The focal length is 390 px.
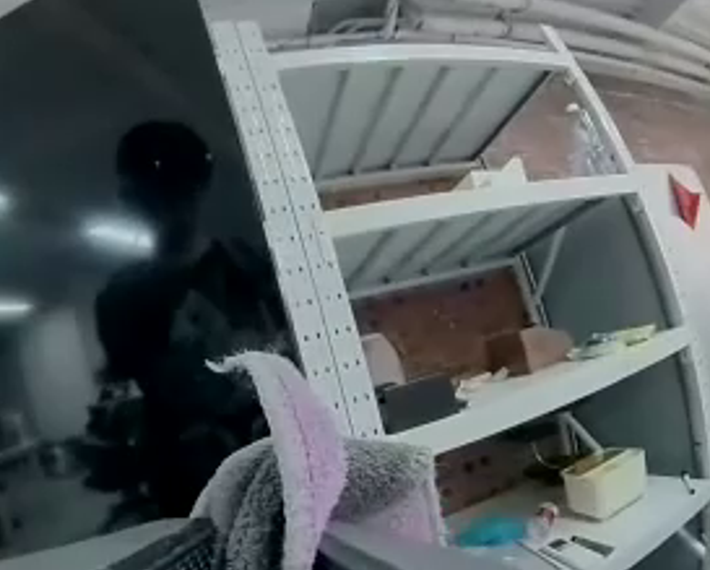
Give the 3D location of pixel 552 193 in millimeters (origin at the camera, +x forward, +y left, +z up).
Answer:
(959, -486, 221)

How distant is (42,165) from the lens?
322mm

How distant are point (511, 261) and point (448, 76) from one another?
81.3cm

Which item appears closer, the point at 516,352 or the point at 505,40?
the point at 516,352

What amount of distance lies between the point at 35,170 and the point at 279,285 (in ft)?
0.968

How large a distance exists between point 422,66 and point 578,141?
548 mm

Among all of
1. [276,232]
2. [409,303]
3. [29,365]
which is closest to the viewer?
[29,365]

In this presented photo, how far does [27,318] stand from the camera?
0.964 feet

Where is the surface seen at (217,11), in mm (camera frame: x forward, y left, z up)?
(1382, 497, 1134)

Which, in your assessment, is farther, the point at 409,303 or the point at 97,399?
the point at 409,303

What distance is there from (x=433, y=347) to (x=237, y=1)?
156.0 cm

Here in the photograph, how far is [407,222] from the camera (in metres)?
0.811

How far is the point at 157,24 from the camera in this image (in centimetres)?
36.3

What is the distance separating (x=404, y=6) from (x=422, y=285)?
4.376ft

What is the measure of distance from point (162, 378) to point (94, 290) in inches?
4.23

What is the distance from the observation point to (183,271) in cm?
31.9

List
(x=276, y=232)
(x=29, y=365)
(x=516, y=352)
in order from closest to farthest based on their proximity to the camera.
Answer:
1. (x=29, y=365)
2. (x=276, y=232)
3. (x=516, y=352)

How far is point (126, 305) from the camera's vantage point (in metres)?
0.308

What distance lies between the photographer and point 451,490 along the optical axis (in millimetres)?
1352

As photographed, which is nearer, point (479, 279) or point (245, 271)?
point (245, 271)

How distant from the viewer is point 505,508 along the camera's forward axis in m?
1.228

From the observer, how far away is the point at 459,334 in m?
1.542

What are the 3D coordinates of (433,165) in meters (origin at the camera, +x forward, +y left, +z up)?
(1.668, -0.334, 0.496)
